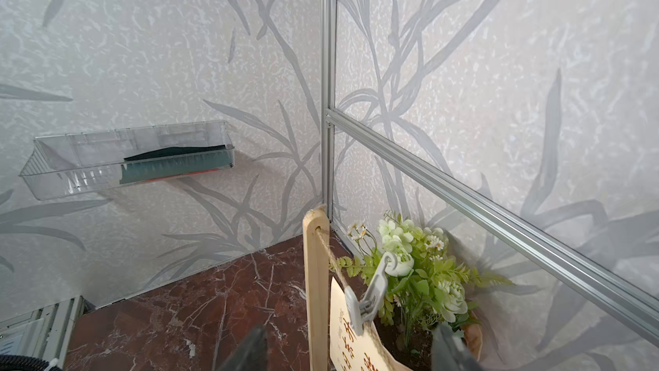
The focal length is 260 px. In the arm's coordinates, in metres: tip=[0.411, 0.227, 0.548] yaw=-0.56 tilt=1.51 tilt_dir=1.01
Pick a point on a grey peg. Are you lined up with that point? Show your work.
Grey peg: pixel (368, 297)
Spot straight below the gripper: below the picture
Error right in the picture: about 0.019 m
Error up in the picture: about 0.090 m
Picture right, in the arm's axes = (cos(yaw), sin(yaw)) = (cos(-0.56), sin(-0.56)) = (0.847, -0.531)
Picture up, in the arm's axes = (-sin(yaw), cos(yaw)) = (0.531, 0.847)
Move = error right * picture right + error up * picture up = 0.019 * (0.847, -0.531) + 0.090 * (0.531, 0.847) = (0.064, 0.066) m
Target = tip + move = (0.411, 0.227) + (0.064, 0.066) = (0.475, 0.293) m
Length of the move = sqrt(0.064^2 + 0.066^2) = 0.092 m
Lined up (within 0.02 m)? 0.092 >= 0.02, so no
